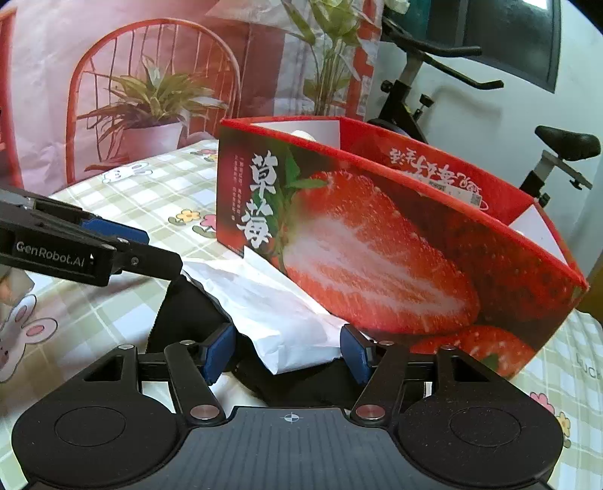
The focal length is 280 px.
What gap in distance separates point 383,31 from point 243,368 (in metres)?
1.143

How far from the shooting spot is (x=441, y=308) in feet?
0.553

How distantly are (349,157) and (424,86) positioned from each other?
1.272 metres

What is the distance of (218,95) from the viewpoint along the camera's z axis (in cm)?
57.8

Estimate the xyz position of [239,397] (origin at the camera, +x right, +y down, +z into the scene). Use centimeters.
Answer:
(-3.3, 8.6, 16.7)

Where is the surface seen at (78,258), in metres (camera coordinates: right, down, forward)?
(-0.096, -0.003, 0.102)

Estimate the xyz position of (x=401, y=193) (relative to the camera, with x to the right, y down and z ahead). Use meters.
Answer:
(0.067, -0.042, 0.156)

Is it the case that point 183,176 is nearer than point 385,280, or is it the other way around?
point 385,280

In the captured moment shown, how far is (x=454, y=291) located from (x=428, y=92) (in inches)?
50.65

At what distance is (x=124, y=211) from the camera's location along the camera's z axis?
1.069ft

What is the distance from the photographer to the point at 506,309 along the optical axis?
13.7cm

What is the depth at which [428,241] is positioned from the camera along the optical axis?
0.517 feet

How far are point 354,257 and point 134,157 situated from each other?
572 millimetres

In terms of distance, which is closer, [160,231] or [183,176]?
[160,231]

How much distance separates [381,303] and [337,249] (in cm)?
5.1

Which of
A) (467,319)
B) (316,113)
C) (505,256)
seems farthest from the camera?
(316,113)

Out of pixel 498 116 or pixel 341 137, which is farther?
pixel 498 116

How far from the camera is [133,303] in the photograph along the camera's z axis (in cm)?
21.3

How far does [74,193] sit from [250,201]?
345mm

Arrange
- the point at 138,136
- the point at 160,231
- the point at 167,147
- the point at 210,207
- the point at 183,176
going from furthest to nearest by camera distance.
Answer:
the point at 167,147, the point at 138,136, the point at 183,176, the point at 210,207, the point at 160,231

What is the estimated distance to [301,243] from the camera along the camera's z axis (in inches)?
8.84

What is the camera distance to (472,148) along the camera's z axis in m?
0.949

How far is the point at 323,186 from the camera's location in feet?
0.621
